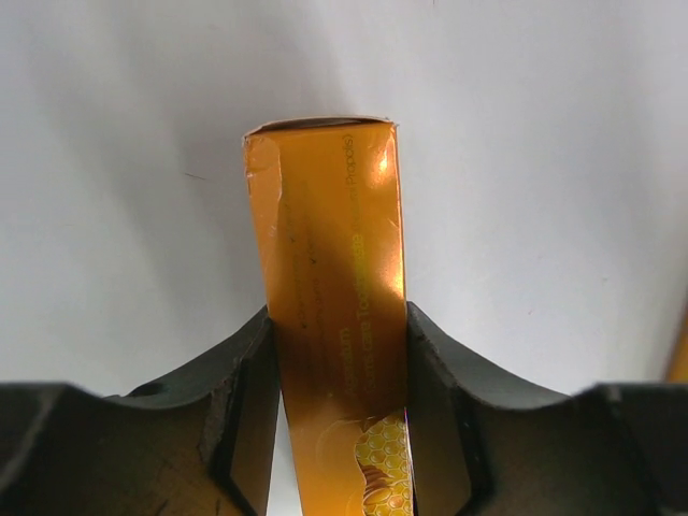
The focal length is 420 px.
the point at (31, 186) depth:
146 mm
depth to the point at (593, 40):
182 mm
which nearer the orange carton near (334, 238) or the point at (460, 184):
the orange carton near (334, 238)
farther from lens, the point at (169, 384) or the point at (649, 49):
the point at (649, 49)
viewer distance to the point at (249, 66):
152 mm
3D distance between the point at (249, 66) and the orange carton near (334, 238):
85 mm
